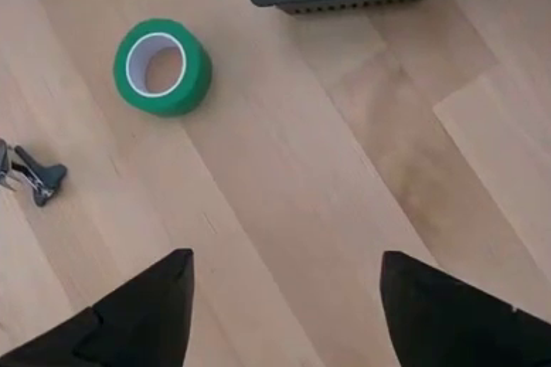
Input: For a grab at the centre of this view, which way would the grab be too far relative to the green tape roll, right or left?
Output: right
Input: If arms enter from the left and right edges of the photo and the nearer arm always does the grasp, should the right arm take the green tape roll?
Output: no
